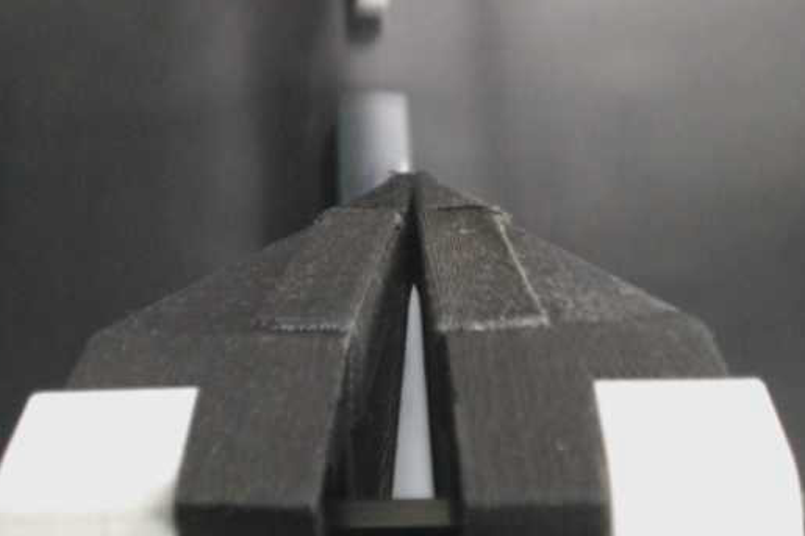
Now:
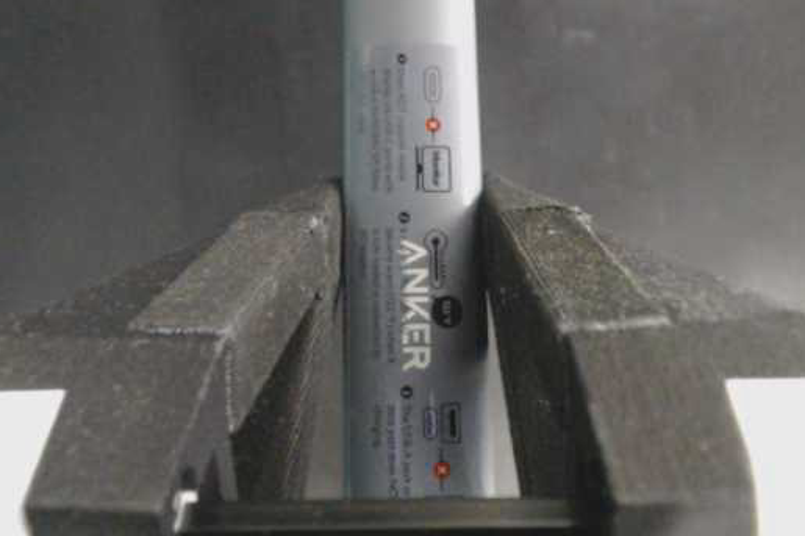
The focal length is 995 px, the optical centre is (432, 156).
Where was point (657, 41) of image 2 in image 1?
[570, 81]
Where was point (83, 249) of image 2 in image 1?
[108, 179]
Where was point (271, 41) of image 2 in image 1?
[282, 47]
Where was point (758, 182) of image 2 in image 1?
[647, 188]
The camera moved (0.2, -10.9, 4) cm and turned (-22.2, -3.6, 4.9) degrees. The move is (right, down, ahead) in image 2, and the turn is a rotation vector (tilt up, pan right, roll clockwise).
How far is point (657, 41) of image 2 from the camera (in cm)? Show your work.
Same point in image 1: (570, 81)
Lens distortion: small
Without the rotation = (570, 81) rotated by (22.2, 3.6, -4.9) degrees = (629, -360)
Parallax in y = -360 - 41 = -401 px
Pixels from centre = -360 - 156 = -516 px
Depth = (focal length * move down - pixels from centre * move ahead) / parallax = (995 * (-10.9) - (-516) * 4) / (-401) = (-10845.5 - (-2064)) / (-401) = -8781.5 / (-401) = 21.9 cm
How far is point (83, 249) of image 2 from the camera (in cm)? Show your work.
Same point in image 1: (108, 179)
Lens distortion: small
Without the rotation = (108, 179) rotated by (22.2, 3.6, -4.9) degrees = (144, -192)
Parallax in y = -192 - 249 = -441 px
Pixels from centre = -192 - 156 = -348 px
Depth = (focal length * move down - pixels from centre * move ahead) / parallax = (995 * (-10.9) - (-348) * 4) / (-441) = (-10845.5 - (-1392)) / (-441) = -9453.5 / (-441) = 21.4 cm
